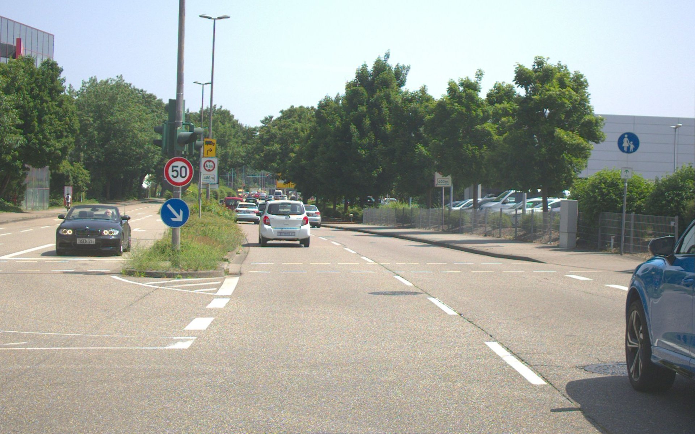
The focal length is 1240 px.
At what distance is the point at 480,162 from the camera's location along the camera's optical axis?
55982 mm

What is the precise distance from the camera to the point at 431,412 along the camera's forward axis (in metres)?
8.77

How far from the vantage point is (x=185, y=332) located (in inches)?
541

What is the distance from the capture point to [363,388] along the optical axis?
9.89m

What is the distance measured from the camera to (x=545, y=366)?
1106cm

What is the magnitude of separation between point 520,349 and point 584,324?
99.7 inches

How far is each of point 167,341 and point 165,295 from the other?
631 cm

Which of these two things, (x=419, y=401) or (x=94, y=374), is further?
(x=94, y=374)

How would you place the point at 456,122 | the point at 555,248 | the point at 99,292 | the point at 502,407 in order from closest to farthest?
the point at 502,407
the point at 99,292
the point at 555,248
the point at 456,122

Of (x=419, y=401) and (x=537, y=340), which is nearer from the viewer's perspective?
(x=419, y=401)

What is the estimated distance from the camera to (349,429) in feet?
26.4

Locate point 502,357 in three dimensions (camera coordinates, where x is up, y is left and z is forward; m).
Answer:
(-1.36, -1.49, 11.71)

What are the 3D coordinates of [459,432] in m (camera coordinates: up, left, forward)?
(-1.40, -0.73, 7.98)

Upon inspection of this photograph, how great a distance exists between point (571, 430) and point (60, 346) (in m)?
6.24

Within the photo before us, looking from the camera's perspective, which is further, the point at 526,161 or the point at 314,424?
the point at 526,161

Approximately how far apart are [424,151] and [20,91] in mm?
27456

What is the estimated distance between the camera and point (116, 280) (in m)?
22.4

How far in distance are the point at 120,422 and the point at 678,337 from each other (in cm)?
388

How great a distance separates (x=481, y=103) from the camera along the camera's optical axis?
5543cm

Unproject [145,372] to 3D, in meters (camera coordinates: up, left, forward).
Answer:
(-1.35, 1.70, 10.56)

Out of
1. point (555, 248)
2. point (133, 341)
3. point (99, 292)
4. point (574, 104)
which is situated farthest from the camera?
point (574, 104)

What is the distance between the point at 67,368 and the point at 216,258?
45.3 ft

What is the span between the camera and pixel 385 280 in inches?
893
